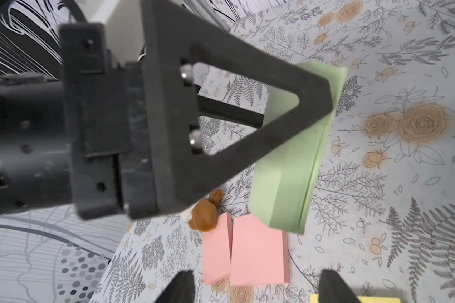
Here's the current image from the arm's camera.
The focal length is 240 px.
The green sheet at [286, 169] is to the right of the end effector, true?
yes

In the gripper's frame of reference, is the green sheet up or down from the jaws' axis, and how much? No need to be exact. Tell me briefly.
1 inch up relative to the gripper axis.

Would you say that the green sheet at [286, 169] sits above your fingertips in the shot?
Yes.

